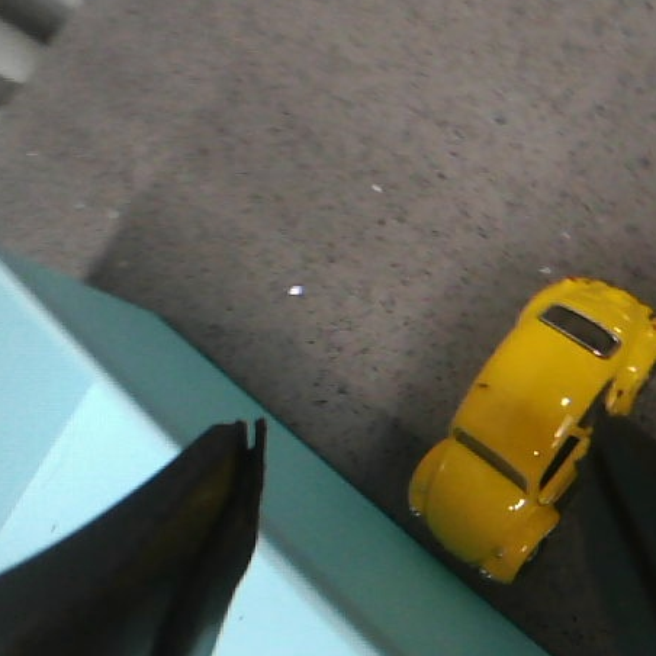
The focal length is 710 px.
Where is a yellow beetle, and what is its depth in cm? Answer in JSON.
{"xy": [578, 354], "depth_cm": 21.3}
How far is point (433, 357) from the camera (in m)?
0.28
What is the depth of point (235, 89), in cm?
35.6
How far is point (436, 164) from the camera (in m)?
0.30
